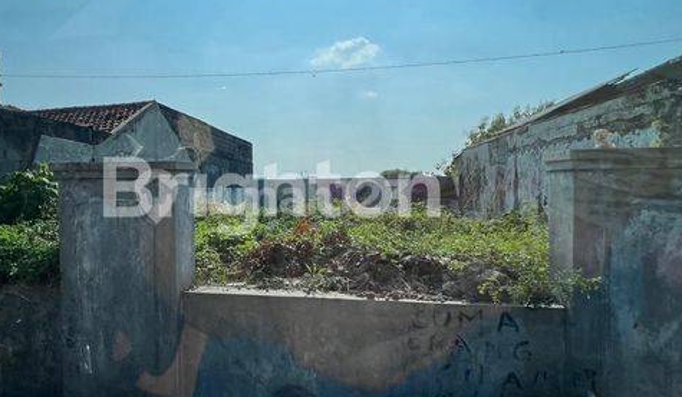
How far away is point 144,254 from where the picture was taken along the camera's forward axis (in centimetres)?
345

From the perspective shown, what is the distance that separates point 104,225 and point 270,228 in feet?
7.95

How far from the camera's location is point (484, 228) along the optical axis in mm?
6350

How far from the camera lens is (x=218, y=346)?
3.51m

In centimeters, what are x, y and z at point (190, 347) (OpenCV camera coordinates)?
(-119, 117, 351)

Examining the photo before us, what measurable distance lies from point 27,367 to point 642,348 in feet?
15.4

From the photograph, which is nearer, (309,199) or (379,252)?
(379,252)

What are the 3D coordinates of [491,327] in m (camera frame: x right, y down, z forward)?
(1.03, 0.91, 3.48)

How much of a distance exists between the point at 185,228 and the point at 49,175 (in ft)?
17.2

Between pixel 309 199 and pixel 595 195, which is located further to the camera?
pixel 309 199

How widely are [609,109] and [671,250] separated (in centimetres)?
579

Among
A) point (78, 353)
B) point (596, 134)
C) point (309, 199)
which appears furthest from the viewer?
point (309, 199)

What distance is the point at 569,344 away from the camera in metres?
3.52

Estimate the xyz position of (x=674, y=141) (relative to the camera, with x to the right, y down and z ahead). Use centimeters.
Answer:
(439, -77, 701)

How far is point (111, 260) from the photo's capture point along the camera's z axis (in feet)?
11.3

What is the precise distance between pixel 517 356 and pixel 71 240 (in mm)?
3471

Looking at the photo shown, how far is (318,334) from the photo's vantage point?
138 inches

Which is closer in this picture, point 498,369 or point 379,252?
point 498,369

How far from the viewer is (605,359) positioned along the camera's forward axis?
11.6 ft

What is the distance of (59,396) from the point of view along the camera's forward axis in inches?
140

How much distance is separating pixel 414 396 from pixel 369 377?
0.34 metres

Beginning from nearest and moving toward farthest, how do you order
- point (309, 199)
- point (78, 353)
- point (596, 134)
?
point (78, 353), point (596, 134), point (309, 199)

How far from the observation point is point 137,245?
3448mm
